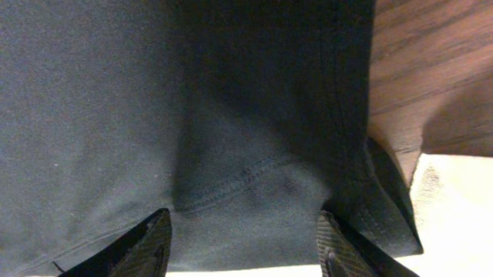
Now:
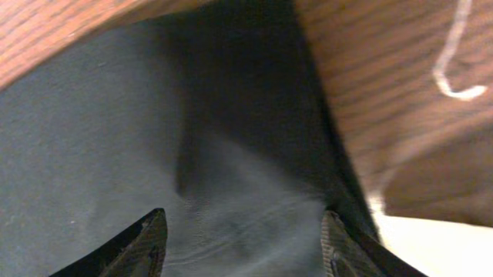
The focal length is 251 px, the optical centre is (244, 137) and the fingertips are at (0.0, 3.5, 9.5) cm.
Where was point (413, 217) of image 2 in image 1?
[455, 156]
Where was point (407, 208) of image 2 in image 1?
[449, 144]
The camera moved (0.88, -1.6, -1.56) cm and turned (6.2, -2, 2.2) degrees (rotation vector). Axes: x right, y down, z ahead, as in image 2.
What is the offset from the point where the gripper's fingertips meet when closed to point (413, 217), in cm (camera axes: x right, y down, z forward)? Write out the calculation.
Match in image 1: (455, 156)
Lens distortion: small
Without the rotation = (455, 156) rotated by (-6.2, 2, -2.2) degrees = (474, 176)
Parallax in x = 474 − 413 = 61 px
Pixels from centre = 474 − 244 = 230 px
Depth = (focal length × move right − pixels from centre × move ahead) ÷ parallax = (251 × 0.88 − 230 × (-1.56)) ÷ 61 = (220.88 − (-358.8)) ÷ 61 = 579.68 ÷ 61 = 9.5 cm
Right of the camera = (x − centre x) × depth ÷ focal length = (413 − 244) × 9.5 ÷ 251 = 6.4 cm
Down from the camera = (y − centre y) × depth ÷ focal length = (217 − 137) × 9.5 ÷ 251 = 3.0 cm
Offset = (right, down, depth) − fingertips = (6.4, 3.0, 9.5) − (0.0, 3.5, 9.5) = (6.4, -0.5, 0.0) cm
Between the fingers? no
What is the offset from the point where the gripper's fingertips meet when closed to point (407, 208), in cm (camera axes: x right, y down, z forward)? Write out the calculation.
Match in image 1: (449, 144)
Lens distortion: small
Without the rotation = (449, 144) rotated by (-6.2, 2, -2.2) degrees = (466, 164)
Parallax in x = 466 − 407 = 59 px
Pixels from centre = 466 − 244 = 222 px
Depth = (focal length × move right − pixels from centre × move ahead) ÷ parallax = (251 × 0.88 − 222 × (-1.56)) ÷ 59 = (220.88 − (-346.32)) ÷ 59 = 567.2 ÷ 59 = 9.6 cm
Right of the camera = (x − centre x) × depth ÷ focal length = (407 − 244) × 9.6 ÷ 251 = 6.2 cm
Down from the camera = (y − centre y) × depth ÷ focal length = (208 − 137) × 9.6 ÷ 251 = 2.7 cm
Offset = (right, down, depth) − fingertips = (6.2, 2.7, 9.6) − (0.0, 3.5, 9.5) = (6.2, -0.8, 0.1) cm
Between the fingers? no
